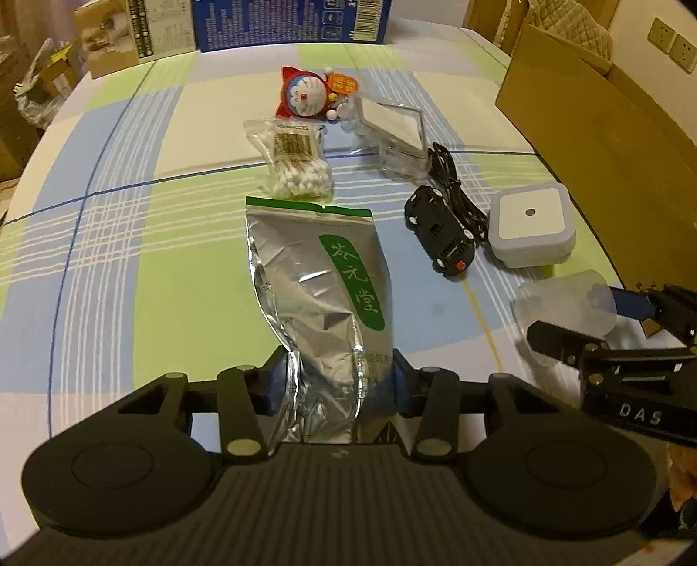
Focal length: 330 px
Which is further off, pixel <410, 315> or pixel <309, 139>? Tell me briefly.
From the camera's viewpoint, the farther of pixel <410, 315> and pixel <309, 139> is pixel <309, 139>.
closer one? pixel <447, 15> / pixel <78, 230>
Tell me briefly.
Between pixel <447, 15> and pixel <78, 230>, the one more in the foreground is pixel <78, 230>.
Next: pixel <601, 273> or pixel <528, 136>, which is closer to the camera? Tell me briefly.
For pixel <601, 273> versus pixel <528, 136>, closer to the camera is pixel <601, 273>.
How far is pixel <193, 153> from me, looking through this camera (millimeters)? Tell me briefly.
Pixel <193, 153> sits 253 millimetres from the camera.
